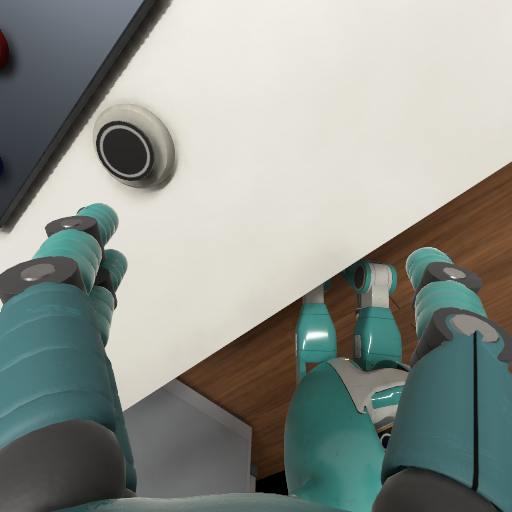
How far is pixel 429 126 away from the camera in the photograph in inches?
12.87

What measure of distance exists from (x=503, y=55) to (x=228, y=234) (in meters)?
0.37

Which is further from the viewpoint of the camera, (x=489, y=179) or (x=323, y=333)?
(x=489, y=179)

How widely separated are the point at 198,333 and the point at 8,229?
13.41 inches

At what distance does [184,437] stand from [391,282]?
1.45 m

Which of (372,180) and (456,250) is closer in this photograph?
(372,180)

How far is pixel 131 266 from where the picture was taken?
442mm

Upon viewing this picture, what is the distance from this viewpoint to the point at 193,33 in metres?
0.29

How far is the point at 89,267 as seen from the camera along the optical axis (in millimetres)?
84

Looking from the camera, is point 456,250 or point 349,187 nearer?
point 349,187

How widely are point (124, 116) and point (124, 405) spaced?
62.1 cm

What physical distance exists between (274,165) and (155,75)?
0.17 metres

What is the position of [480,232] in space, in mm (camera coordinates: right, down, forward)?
(1017, -106, 1236)

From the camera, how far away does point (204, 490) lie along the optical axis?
57.84 inches

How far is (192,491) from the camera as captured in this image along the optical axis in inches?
55.87

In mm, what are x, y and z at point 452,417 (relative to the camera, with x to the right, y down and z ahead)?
(38, 31, 53)

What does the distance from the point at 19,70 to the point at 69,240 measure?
0.35 metres

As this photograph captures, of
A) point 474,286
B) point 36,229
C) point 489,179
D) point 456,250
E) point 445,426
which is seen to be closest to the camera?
point 445,426

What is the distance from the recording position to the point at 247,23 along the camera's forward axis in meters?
0.28

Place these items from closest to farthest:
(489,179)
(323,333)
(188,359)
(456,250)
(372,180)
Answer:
(372,180) < (188,359) < (323,333) < (489,179) < (456,250)

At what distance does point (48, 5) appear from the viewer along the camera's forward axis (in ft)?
0.88

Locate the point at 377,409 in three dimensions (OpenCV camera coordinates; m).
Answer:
(0.210, 0.266, 0.473)

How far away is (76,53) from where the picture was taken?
288mm
